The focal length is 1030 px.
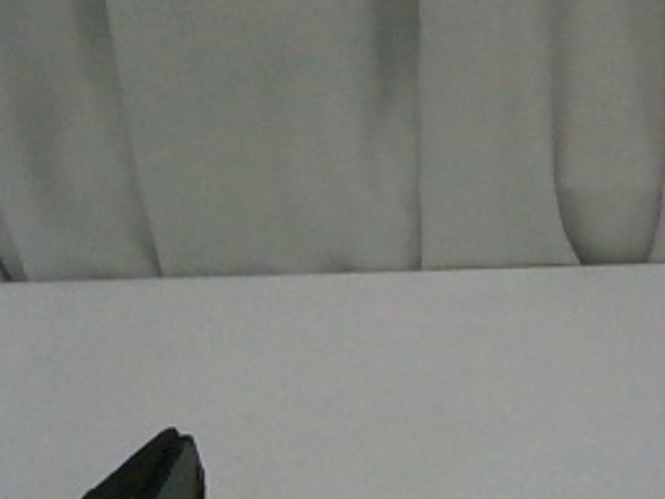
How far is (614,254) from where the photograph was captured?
0.567 meters

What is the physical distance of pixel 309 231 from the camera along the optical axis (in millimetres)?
570

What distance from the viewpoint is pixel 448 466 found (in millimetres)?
457

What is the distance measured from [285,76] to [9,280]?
0.711ft

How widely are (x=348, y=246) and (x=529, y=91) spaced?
0.143 metres

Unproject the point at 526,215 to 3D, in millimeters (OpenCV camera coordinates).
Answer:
(104, -18, 546)

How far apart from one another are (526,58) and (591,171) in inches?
3.39

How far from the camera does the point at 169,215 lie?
1.862 feet

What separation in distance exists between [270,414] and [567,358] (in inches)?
5.86

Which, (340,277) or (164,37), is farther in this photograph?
(340,277)

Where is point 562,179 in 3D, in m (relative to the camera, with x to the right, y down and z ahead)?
(0.122, -0.037, 0.535)

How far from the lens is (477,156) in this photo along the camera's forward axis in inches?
20.46

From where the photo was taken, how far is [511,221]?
548 mm

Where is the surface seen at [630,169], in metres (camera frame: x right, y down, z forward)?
(0.157, -0.042, 0.528)

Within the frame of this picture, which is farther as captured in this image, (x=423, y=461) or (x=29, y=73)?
(x=29, y=73)

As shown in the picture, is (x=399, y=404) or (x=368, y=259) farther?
(x=368, y=259)

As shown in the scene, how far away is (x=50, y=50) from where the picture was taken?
0.526 meters

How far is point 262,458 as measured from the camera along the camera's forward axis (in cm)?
47.5

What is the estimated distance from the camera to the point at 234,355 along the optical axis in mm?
537

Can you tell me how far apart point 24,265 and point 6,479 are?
0.152 meters

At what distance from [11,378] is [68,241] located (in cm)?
8.8
